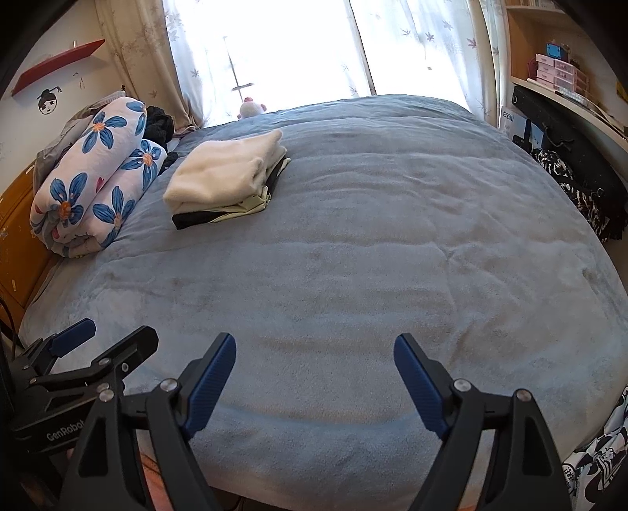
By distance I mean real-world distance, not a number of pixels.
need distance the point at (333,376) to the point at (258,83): 150.7 cm
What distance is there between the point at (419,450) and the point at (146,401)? 23.1 cm
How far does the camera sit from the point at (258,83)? 106.3 cm
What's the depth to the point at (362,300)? 31.1 cm
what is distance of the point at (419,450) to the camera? 16.7 cm
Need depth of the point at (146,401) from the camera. 6.0 cm
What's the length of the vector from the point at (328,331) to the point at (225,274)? 20.6 cm
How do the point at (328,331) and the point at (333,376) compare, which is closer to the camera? The point at (333,376)
